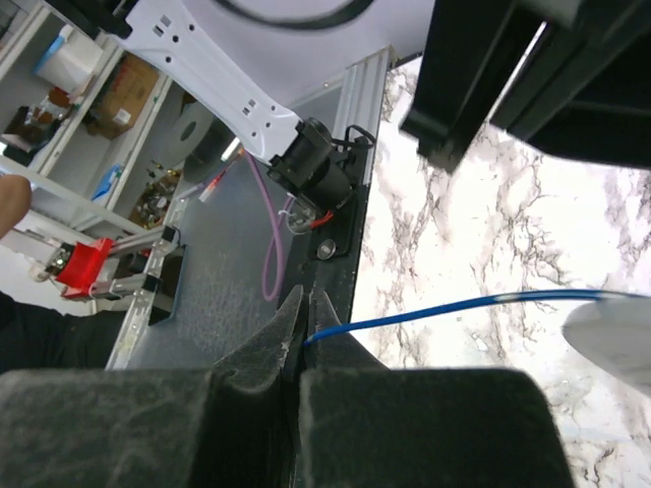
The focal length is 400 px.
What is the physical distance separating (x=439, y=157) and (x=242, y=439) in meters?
0.068

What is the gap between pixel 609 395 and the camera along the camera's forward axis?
11.44 inches

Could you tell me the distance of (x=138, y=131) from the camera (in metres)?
2.154

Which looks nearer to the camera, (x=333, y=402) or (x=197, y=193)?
(x=333, y=402)

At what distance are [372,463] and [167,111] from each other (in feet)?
8.778

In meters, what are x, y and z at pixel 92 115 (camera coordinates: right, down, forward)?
(-1.316, -0.732, 2.195)

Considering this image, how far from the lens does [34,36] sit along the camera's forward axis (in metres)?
1.914

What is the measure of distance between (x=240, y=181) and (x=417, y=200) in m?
0.425

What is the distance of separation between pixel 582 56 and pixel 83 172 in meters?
2.657

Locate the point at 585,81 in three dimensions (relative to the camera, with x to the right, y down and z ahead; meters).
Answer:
(0.044, -0.029, 0.068)

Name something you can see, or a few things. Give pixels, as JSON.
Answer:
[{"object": "cable", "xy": [437, 312]}]

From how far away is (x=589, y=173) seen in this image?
14.66 inches

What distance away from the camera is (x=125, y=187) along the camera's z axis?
7.454 feet

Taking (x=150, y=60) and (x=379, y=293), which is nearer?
(x=150, y=60)

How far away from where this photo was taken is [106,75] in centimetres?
204.4

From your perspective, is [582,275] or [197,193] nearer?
[582,275]

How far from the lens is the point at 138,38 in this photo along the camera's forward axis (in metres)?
0.328

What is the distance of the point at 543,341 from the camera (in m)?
0.334
